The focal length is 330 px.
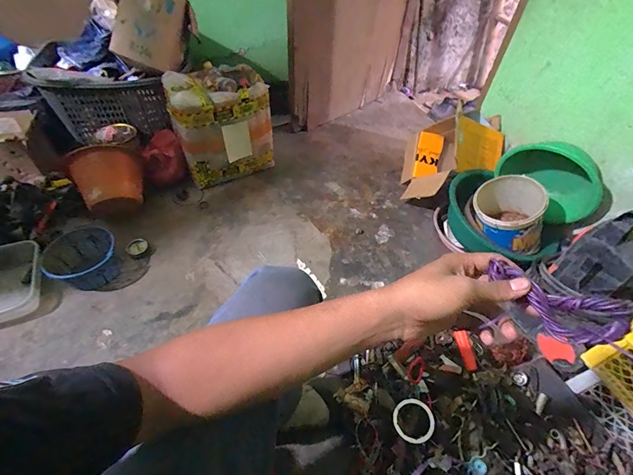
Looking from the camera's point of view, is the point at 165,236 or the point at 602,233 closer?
the point at 602,233

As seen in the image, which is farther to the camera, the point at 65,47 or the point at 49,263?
the point at 65,47

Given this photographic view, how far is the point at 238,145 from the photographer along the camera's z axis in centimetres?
118.7

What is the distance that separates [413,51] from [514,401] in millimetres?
1753

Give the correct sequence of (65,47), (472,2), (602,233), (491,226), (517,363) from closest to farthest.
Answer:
(602,233) < (517,363) < (491,226) < (65,47) < (472,2)

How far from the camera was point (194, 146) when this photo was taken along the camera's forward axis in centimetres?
112.0

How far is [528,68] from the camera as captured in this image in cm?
103.1

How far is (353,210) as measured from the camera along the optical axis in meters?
1.212

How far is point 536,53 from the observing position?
100.0cm

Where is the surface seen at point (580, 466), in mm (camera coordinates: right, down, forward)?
(532, 461, 656)

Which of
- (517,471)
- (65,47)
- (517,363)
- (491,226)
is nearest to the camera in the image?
(517,471)

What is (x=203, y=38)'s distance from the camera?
1221 millimetres

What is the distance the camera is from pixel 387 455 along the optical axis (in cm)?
66.7

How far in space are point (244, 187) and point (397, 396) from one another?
2.831 feet

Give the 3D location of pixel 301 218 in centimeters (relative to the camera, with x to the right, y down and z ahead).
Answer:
(-5.4, -6.7, 117.0)

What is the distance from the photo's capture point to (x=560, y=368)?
80.4cm

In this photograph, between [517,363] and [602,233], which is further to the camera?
[517,363]

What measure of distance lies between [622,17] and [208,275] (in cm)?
126.5

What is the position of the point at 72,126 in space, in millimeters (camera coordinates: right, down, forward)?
(-914, -418, 1223)

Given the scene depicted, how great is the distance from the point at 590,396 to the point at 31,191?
1.687m

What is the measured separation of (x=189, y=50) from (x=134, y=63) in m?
0.200

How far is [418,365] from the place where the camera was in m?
0.731

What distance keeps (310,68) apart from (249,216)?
709 millimetres
